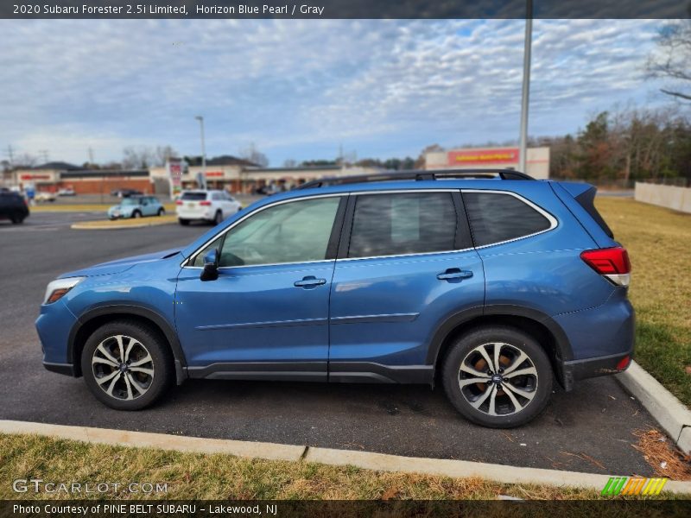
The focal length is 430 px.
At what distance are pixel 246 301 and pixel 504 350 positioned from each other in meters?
1.90

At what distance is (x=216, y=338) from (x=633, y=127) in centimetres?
8104

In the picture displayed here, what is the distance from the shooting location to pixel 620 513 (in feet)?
7.23

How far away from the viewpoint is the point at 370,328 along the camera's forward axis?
3074 millimetres

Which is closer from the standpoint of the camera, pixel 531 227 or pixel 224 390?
pixel 531 227

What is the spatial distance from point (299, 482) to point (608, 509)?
165cm

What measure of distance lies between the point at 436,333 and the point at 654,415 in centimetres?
180

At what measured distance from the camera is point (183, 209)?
65.4 feet

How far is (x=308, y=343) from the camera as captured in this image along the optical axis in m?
3.16

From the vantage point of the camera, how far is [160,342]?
3.33 metres

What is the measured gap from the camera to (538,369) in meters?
3.00

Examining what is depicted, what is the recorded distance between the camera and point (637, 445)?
2.88m

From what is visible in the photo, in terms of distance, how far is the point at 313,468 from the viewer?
2.58m

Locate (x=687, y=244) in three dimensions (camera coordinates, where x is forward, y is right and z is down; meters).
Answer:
(10.02, 8.02, -0.33)

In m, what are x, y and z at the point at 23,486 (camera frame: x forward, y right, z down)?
(2.47, -1.86, 1.32)

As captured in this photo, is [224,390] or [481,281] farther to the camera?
[224,390]

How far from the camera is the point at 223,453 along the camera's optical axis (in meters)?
2.73

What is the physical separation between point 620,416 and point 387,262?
2.15 metres

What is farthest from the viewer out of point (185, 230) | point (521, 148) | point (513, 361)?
point (185, 230)

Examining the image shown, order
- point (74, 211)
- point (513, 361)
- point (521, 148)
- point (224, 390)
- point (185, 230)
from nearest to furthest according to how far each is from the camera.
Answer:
point (513, 361) < point (224, 390) < point (521, 148) < point (185, 230) < point (74, 211)

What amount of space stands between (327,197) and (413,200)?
668 millimetres

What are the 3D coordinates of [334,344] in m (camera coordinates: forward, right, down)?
(3.13, -0.08, 0.62)

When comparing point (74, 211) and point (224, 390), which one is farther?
point (74, 211)
